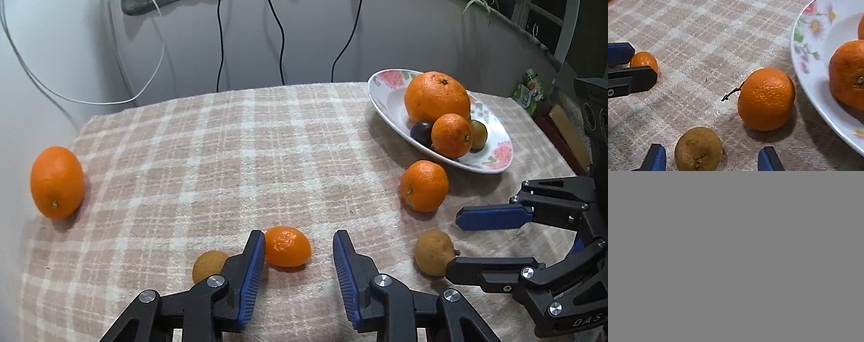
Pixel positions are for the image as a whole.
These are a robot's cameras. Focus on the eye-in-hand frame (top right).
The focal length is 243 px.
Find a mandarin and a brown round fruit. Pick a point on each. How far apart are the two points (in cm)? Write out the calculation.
Mandarin: at (860, 74), depth ≈ 10.4 cm
Brown round fruit: at (698, 153), depth ≈ 12.6 cm
Difference across the image ≈ 9.1 cm
Depth difference = 12.6 - 10.4 = 2.2 cm
Straight-line distance = √(difference across the image² + depth difference²) = √(9.1² + 2.2²) = 9.4 cm
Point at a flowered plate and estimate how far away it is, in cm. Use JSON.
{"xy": [826, 93], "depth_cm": 12.6}
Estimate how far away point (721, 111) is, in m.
0.17
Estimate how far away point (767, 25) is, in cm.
21.2
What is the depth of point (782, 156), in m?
0.14
